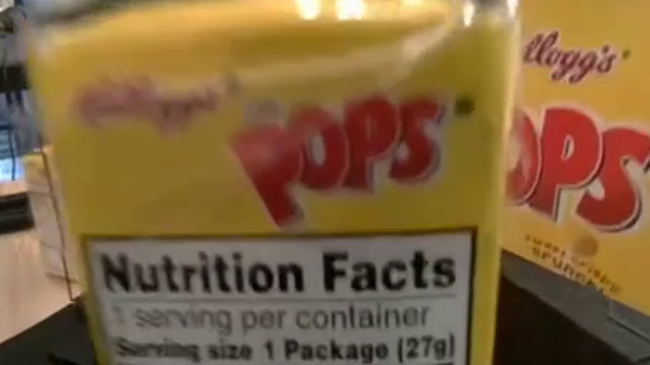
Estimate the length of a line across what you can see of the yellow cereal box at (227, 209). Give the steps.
Real size ≈ 4.5 cm
Edges: (66, 209), (500, 209)
Apparent size = 500 − 66 = 434 px
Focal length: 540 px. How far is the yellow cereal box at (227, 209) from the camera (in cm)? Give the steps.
Distance from the camera = focal length × real size ÷ apparent size = 540 × 4.5 ÷ 434 = 5.6 cm
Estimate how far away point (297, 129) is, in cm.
5.3
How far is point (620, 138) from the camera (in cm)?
11.8
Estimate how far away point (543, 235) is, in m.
0.141
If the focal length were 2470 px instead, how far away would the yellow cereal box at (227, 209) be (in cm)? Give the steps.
Distance from the camera = focal length × real size ÷ apparent size = 2470 × 4.5 ÷ 434 = 25.6 cm
